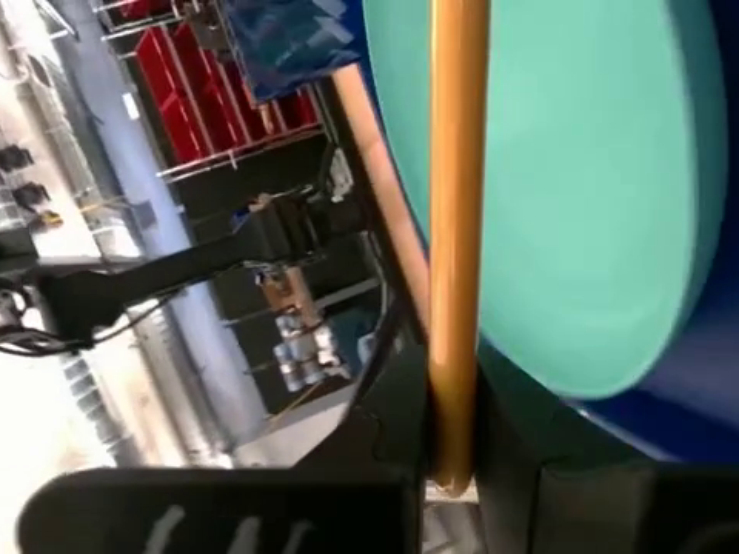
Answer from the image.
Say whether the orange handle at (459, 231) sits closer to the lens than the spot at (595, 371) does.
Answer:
yes
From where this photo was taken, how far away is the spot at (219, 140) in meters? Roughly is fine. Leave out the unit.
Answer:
3.8
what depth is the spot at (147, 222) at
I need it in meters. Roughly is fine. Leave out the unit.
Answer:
4.2
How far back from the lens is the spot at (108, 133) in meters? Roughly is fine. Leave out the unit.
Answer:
4.1
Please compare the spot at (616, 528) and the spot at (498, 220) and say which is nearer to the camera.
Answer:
spot at (616, 528)
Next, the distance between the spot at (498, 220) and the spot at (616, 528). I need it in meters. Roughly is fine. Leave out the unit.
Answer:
0.3
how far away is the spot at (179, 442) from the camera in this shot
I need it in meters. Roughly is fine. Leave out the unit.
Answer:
4.2
